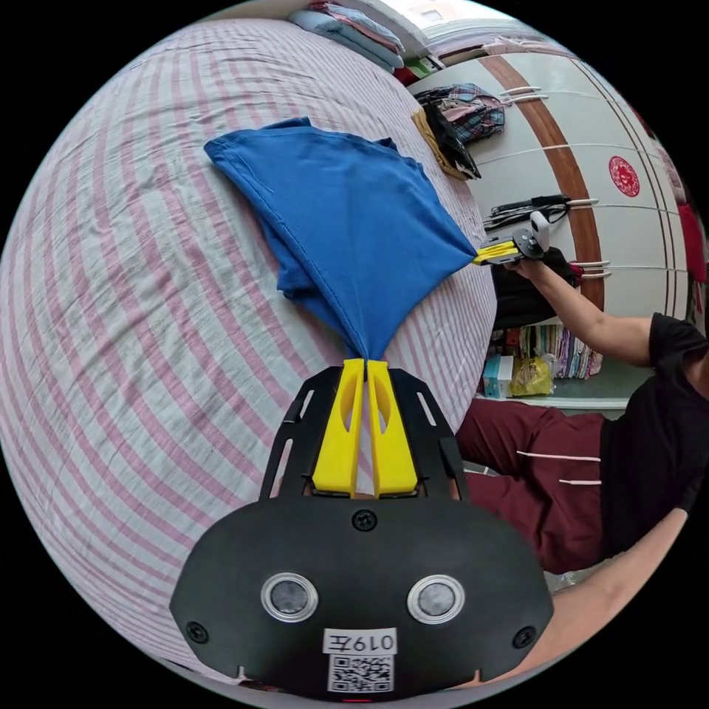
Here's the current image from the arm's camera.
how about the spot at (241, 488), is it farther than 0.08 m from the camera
yes
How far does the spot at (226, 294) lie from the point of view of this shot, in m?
0.180 m
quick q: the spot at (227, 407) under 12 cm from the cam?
no
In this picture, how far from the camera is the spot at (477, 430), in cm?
58.0 cm
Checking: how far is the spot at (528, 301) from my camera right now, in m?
1.434 m
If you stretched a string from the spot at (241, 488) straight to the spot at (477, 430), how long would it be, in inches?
25.9 in
